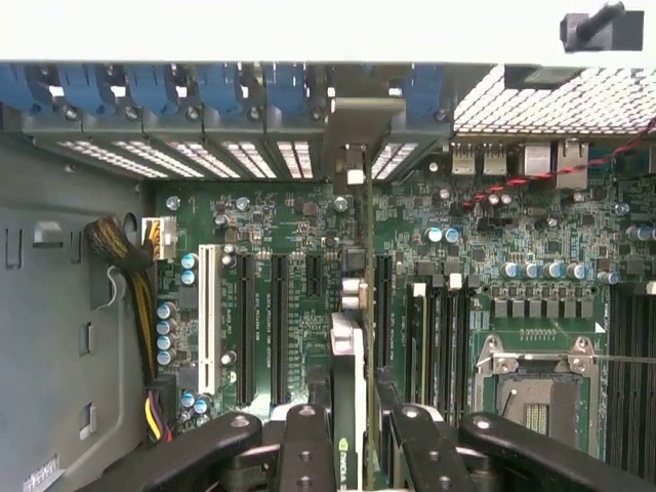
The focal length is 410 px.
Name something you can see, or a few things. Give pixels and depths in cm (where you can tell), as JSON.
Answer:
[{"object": "green motherboard", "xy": [278, 220], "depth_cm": 23.9}, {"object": "gpu", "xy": [347, 345]}]

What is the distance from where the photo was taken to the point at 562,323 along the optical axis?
24.1 cm

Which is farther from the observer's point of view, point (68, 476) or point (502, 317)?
point (502, 317)

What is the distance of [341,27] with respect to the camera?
9.0 cm

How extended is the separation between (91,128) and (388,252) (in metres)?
0.163

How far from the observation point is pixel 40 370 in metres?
0.153

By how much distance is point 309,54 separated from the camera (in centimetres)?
9.0

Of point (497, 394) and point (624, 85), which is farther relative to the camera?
point (497, 394)

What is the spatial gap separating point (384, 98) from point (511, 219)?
0.482 ft

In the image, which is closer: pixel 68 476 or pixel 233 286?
pixel 68 476

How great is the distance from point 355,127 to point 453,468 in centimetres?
9.8

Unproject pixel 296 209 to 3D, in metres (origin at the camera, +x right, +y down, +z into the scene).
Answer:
(-0.018, -0.024, 0.238)

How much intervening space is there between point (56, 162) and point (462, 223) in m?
0.206

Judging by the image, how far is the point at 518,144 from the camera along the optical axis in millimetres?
218

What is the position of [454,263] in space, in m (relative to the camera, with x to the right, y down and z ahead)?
(0.075, 0.008, 0.238)

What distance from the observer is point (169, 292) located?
23.9 cm

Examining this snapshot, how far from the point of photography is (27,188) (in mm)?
144

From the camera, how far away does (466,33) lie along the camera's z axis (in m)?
0.090
